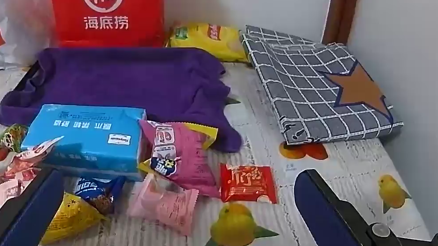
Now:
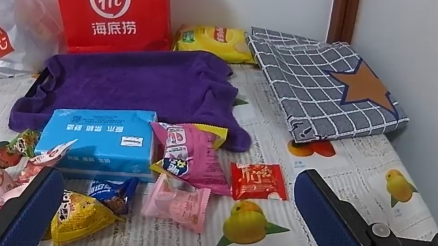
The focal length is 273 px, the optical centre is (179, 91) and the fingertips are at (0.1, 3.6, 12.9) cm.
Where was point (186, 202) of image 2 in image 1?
[173, 204]
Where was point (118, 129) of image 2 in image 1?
[106, 127]
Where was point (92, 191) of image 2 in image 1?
[78, 189]
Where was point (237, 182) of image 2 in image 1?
[226, 184]
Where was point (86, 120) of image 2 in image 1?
[74, 116]
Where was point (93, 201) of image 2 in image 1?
[78, 199]
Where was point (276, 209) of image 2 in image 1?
[265, 212]
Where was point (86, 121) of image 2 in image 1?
[73, 117]
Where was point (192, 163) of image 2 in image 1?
[181, 163]
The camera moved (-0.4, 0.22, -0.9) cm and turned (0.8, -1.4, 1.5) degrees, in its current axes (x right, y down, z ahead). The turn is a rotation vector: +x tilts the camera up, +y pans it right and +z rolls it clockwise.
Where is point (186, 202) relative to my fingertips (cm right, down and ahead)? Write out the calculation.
Same point in image 1: (173, 204)
Lens distortion: small
With the camera's turn undone = (173, 204) rotated by (-0.8, 1.4, -1.5) degrees = (183, 209)
Shift in y = 209 - 202 = 7 px, too small to triangulate
Depth by eye ≈ 28.2 cm
Right of the camera ≈ 0.7 cm
Down from the camera ≈ 12.2 cm
Offset = (right, down, depth) - fingertips = (0.7, 12.2, 28.2) - (0.1, 3.6, 12.9) = (0.6, 8.6, 15.3) cm
Between the fingers? no
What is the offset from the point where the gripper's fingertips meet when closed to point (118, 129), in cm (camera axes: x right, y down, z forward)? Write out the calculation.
Same point in image 1: (106, 127)
Lens distortion: small
With the camera's turn undone = (106, 127) rotated by (-0.8, 1.4, -1.5) degrees = (114, 132)
Shift in x = 114 - 118 = -4 px, too small to triangulate
Depth by eye ≈ 33.4 cm
Right of the camera = (x - centre x) · depth / focal length = (118 - 179) · 33.4 / 273 = -7.5 cm
Down from the camera = (y - centre y) · depth / focal length = (129 - 91) · 33.4 / 273 = 4.6 cm
Offset = (right, down, depth) - fingertips = (-7.5, 4.6, 33.4) - (0.1, 3.6, 12.9) = (-7.6, 1.0, 20.5) cm
Between the fingers? no
